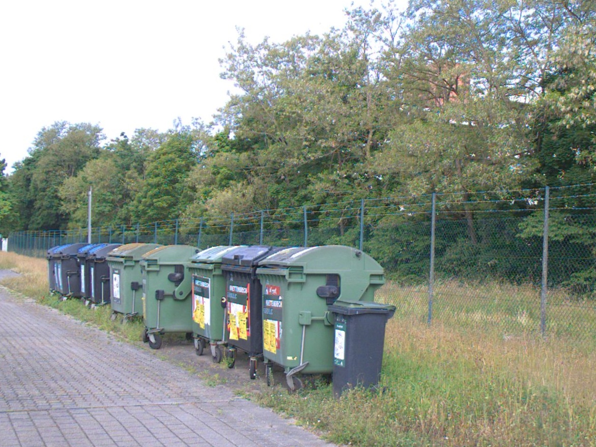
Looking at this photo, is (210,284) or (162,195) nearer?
(210,284)

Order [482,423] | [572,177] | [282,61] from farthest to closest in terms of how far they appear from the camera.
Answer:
[282,61], [572,177], [482,423]

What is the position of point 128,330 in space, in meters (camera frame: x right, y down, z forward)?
(-2.77, 1.66, 13.50)

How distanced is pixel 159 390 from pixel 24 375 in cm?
165

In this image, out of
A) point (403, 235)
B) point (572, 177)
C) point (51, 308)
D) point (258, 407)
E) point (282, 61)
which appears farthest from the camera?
point (282, 61)

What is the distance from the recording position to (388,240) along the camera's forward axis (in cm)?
4032

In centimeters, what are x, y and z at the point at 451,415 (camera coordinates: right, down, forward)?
(119, 142, 632)

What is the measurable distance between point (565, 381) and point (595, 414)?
4.70ft

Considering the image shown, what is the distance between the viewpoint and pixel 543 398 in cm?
691

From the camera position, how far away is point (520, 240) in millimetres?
30611

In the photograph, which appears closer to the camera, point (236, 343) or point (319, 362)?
point (319, 362)

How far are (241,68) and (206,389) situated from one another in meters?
47.0

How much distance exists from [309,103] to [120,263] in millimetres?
31264

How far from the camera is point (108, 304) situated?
17.1 meters

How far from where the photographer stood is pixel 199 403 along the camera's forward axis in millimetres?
7536

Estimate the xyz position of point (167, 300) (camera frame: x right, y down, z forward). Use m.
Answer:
(-1.86, 1.05, 11.78)

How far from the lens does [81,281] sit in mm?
19983

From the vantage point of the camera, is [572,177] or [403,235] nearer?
[572,177]

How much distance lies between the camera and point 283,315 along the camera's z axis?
8.22 metres

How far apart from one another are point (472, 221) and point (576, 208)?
898cm

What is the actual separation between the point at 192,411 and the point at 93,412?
33.5 inches

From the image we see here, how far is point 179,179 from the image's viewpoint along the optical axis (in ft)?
257

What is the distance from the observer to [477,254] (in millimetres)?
36388
